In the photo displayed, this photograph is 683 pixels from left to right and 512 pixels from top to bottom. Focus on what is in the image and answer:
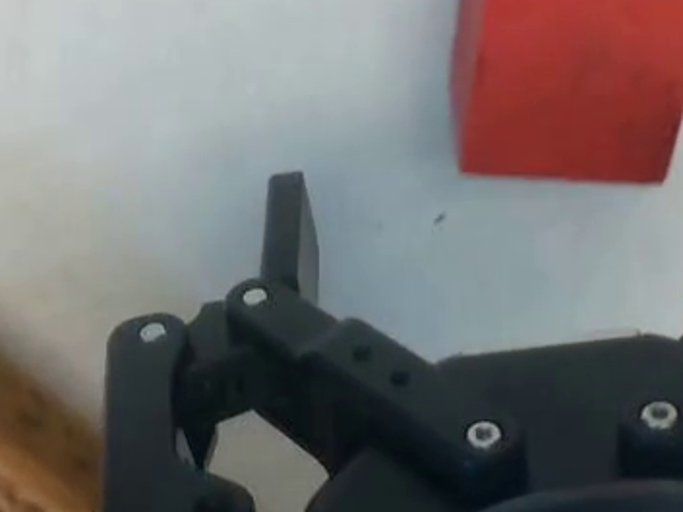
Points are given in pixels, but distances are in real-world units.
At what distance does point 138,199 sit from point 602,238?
134mm

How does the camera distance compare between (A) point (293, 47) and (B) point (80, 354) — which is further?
(B) point (80, 354)

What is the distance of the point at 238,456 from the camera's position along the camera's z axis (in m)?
0.390

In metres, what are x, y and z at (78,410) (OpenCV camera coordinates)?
(-0.085, 0.050, 0.379)

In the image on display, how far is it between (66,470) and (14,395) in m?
0.030

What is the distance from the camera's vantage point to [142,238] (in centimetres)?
34.3

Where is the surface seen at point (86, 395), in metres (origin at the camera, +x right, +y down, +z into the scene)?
(-0.081, 0.044, 0.376)

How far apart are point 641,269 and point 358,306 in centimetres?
8.5

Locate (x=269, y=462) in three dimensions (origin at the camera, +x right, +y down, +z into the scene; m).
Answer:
(-0.024, 0.069, 0.391)

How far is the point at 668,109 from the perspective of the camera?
263 mm

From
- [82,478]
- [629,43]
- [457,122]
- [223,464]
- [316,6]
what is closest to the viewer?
[629,43]

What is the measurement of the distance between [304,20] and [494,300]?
10.3cm

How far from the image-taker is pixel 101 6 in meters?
0.306

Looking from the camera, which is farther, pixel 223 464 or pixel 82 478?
pixel 223 464

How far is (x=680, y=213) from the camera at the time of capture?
0.336 meters

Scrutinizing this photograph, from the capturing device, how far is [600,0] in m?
0.250

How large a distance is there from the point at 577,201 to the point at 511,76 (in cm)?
8.4

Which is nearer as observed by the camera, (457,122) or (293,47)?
(457,122)

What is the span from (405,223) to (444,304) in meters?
0.031

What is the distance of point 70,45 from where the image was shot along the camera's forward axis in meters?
0.312

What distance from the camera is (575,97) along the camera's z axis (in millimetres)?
262

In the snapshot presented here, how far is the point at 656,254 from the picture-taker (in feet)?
1.129

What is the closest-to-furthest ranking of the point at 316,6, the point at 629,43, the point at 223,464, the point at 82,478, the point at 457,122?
the point at 629,43 → the point at 457,122 → the point at 316,6 → the point at 82,478 → the point at 223,464
